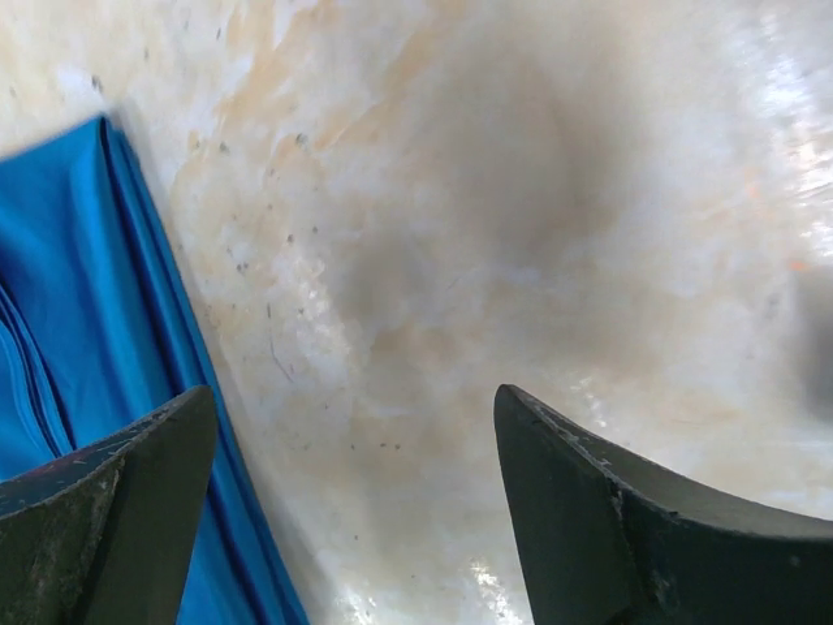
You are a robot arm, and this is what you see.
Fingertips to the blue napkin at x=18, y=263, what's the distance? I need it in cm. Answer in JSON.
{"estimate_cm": 18.3}
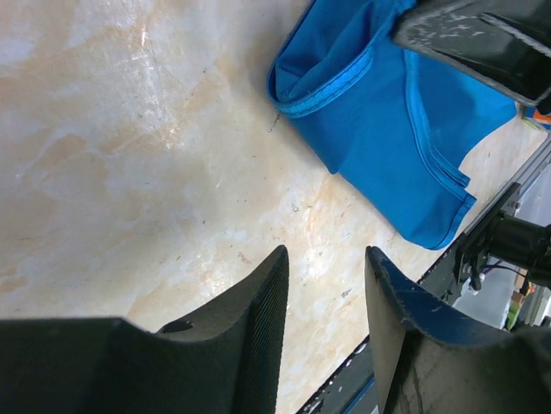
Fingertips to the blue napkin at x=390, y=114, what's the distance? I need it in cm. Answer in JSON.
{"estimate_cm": 12.5}
